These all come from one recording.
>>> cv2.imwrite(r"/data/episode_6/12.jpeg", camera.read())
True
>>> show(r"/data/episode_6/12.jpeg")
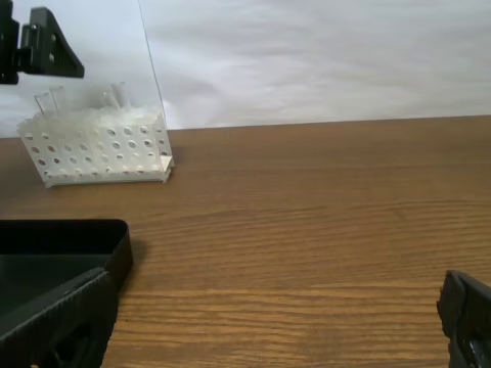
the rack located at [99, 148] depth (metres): 0.469
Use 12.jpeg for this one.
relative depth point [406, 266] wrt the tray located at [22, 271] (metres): -0.053
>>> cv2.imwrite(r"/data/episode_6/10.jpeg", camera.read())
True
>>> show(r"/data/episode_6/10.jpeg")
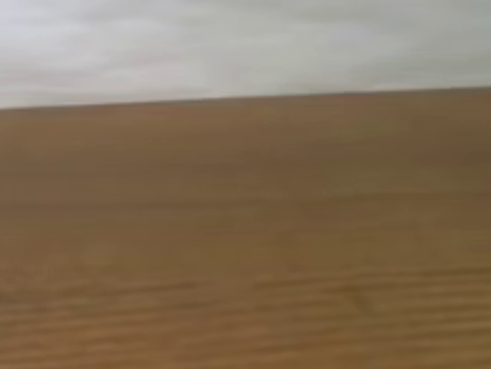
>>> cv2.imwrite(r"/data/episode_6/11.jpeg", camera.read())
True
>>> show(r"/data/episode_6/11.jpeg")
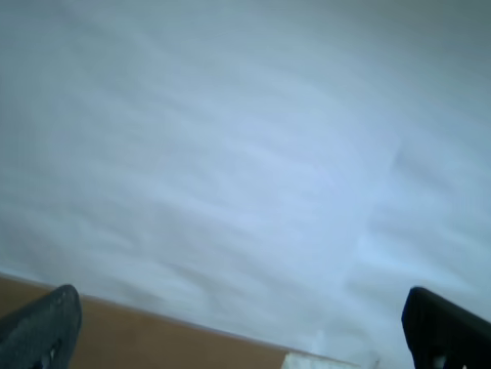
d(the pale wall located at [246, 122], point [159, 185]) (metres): 0.196
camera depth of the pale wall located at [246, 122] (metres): 0.599
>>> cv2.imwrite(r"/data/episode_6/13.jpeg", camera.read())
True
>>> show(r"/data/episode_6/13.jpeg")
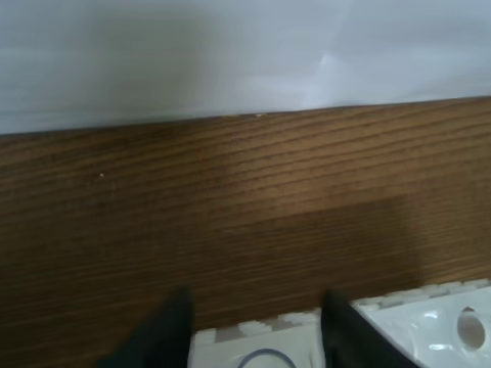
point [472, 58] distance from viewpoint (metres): 0.231
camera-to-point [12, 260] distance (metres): 0.203
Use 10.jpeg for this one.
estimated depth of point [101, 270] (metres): 0.415
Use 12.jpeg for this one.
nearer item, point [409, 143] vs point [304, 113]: point [409, 143]
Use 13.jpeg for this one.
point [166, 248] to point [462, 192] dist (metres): 0.219
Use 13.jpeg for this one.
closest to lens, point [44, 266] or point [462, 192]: point [44, 266]
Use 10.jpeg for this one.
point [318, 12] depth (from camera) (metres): 0.625
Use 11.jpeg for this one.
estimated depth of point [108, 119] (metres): 0.581
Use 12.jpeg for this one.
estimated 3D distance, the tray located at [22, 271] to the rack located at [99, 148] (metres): 0.177
